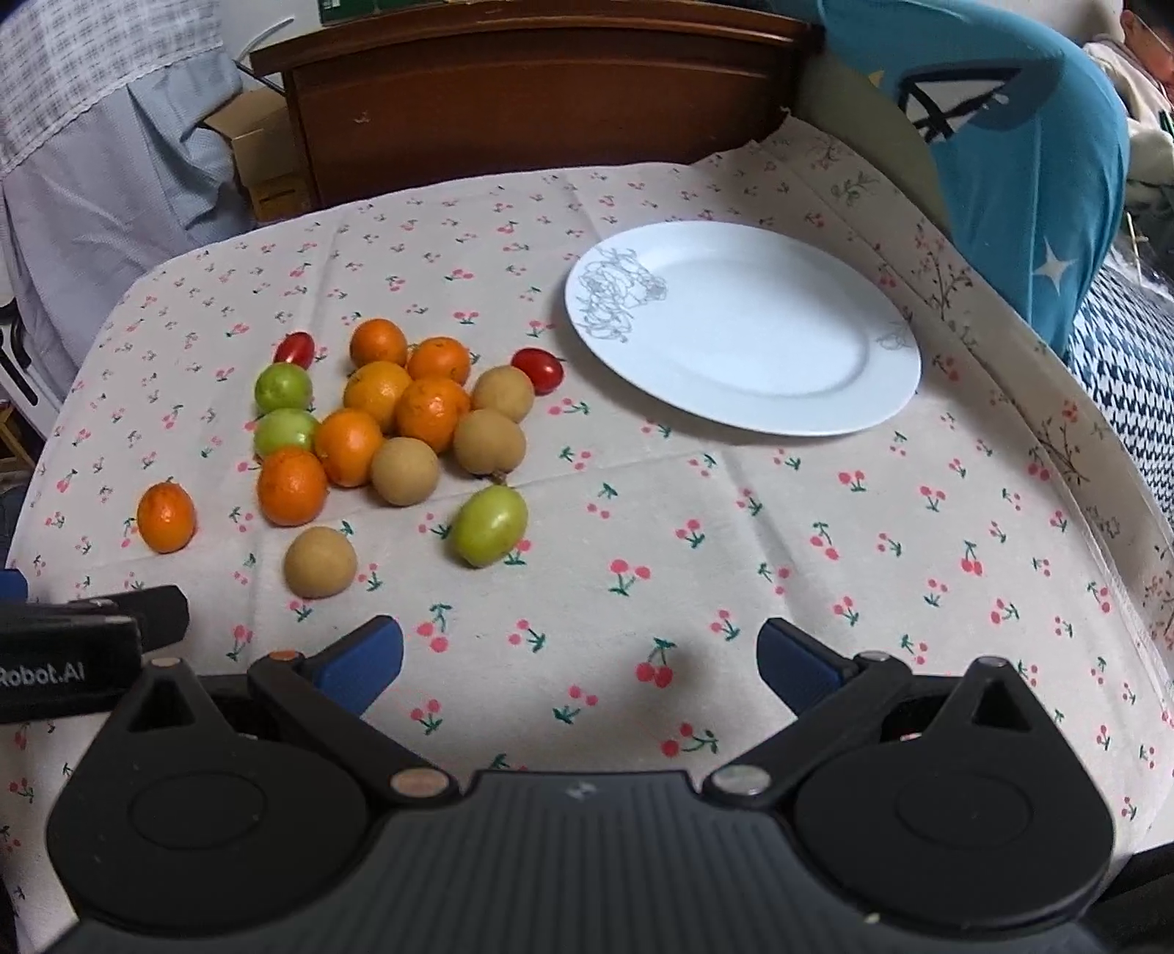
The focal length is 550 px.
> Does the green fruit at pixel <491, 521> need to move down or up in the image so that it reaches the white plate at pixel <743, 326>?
up
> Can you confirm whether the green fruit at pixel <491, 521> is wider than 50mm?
no
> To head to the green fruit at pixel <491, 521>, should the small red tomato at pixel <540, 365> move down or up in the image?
down
